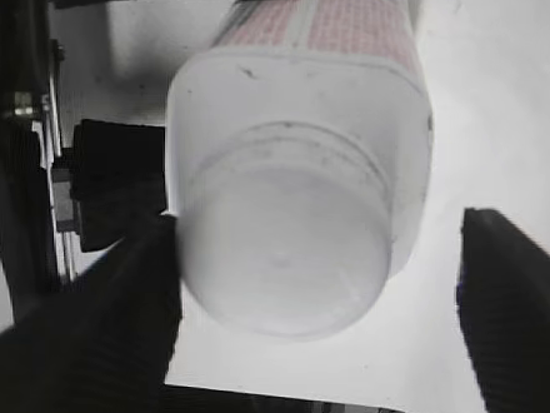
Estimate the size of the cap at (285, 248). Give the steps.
Actual size ≈ 3.9 cm
Opposite edges: (285, 123), (285, 336)
Size in the image = 336 - 123 = 213 px
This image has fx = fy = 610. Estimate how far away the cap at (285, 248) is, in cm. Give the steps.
Depth = focal length · actual size / size in the image = 610 · 3.9 / 213 = 11.2 cm
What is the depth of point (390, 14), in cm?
16.7
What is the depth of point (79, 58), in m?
0.229
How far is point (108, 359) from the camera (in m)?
0.084
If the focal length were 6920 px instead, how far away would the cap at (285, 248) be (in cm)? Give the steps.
Depth = focal length · actual size / size in the image = 6920 · 3.9 / 213 = 126.7 cm
